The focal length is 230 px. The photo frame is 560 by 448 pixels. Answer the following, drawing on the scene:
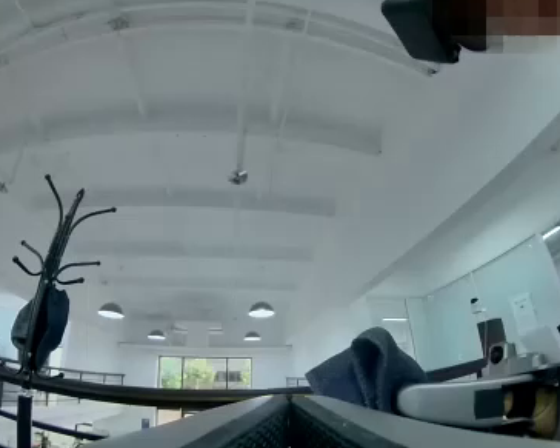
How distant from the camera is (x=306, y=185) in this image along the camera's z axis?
4668mm

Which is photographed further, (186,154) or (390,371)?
(186,154)

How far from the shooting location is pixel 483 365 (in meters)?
1.216

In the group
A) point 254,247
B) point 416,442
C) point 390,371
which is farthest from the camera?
point 254,247

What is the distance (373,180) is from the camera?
14.878 feet

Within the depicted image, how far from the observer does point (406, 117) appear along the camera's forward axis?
350.5 cm

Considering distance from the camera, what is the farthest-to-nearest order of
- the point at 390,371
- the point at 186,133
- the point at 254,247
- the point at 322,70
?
the point at 254,247
the point at 186,133
the point at 322,70
the point at 390,371

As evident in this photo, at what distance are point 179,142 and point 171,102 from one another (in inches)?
26.65

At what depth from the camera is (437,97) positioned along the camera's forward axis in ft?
10.202

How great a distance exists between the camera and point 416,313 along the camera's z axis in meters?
5.115

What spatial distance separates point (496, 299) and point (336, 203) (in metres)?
3.893

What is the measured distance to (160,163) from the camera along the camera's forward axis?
4003 millimetres

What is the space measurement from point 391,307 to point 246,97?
540.9 cm

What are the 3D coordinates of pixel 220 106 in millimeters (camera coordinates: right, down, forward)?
(-861, -1751, 3394)

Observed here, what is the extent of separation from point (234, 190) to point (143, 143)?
183.3 centimetres

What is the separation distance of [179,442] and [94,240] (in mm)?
6831

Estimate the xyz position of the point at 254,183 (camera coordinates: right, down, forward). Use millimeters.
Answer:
(-487, -780, 4588)

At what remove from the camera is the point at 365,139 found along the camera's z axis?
3.899 m

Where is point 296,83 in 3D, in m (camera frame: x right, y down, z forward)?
(0.208, -1.981, 3.192)

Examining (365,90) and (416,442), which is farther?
(365,90)

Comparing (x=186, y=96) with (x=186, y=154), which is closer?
(x=186, y=96)

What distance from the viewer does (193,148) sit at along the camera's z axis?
385.3 cm

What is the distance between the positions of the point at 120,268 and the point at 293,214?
5.057 meters
